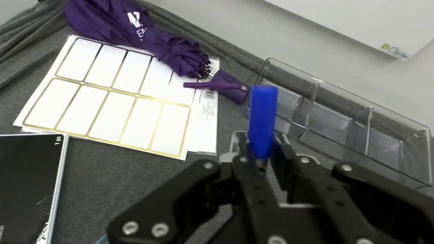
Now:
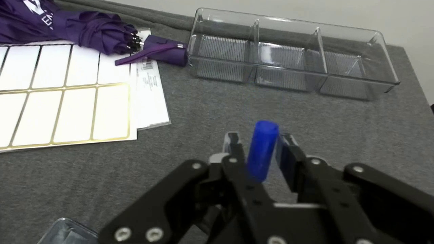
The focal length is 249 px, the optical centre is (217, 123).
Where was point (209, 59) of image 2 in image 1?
hidden
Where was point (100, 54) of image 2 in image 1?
[173, 72]
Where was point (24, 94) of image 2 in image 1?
[105, 91]
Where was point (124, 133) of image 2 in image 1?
[176, 152]
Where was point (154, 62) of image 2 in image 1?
[215, 93]
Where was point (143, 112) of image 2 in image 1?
[196, 137]
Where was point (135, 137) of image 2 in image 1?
[184, 158]
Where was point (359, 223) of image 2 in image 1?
on the gripper
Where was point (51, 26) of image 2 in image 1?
[141, 38]
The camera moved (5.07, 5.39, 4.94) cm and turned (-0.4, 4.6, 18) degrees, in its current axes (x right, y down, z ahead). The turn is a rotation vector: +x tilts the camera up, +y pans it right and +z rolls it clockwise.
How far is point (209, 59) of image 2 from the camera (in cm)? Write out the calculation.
Same point in image 1: hidden, so can't triangulate
Depth by eye: about 39.5 cm
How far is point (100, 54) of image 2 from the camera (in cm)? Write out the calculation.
Same point in image 1: (173, 72)
Lens distortion: small
Corrected for the turn = (173, 72) rotated by (0.4, -4.6, -18) degrees = (138, 89)
Disparity in x = 138 - 100 = 38 px
Pixels from centre = 138 - 217 = -79 px
Depth = (focal length * move right - pixels from centre * move ahead) / disparity = (249 * 5.07 - (-79) * 4.94) / 38 = (1262.43 - (-390.26)) / 38 = 1652.69 / 38 = 43.5 cm
